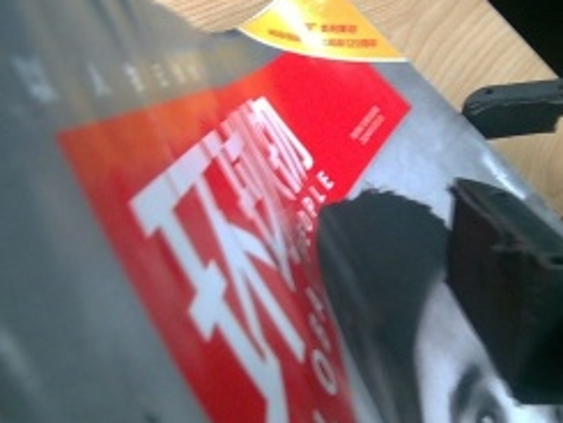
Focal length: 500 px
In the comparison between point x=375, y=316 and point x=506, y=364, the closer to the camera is point x=506, y=364.
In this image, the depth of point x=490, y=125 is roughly 19.9cm.
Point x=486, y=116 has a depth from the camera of 19.5cm.
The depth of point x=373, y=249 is 16.0cm.
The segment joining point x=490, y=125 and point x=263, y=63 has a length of 9.7cm.
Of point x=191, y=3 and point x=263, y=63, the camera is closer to point x=263, y=63.
